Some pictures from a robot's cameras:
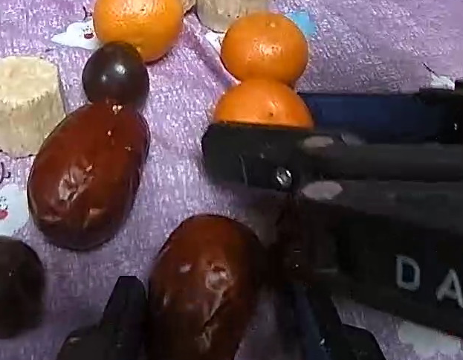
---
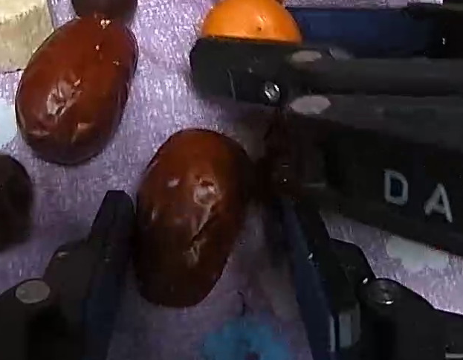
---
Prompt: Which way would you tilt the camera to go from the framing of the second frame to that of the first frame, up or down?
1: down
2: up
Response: 2

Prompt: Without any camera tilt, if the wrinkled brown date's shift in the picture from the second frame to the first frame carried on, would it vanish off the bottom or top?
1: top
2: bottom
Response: 2

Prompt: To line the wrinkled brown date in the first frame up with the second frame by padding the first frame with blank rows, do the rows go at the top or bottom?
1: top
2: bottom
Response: 2

